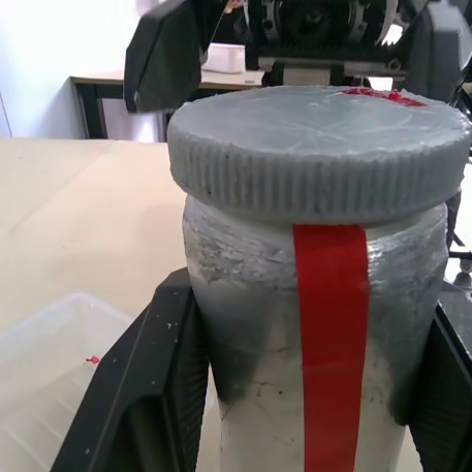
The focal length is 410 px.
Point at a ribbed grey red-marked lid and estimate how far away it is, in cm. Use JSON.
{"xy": [292, 154], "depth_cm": 5.3}
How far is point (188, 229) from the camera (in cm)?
6.6
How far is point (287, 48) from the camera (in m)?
0.15
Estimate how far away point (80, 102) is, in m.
0.94
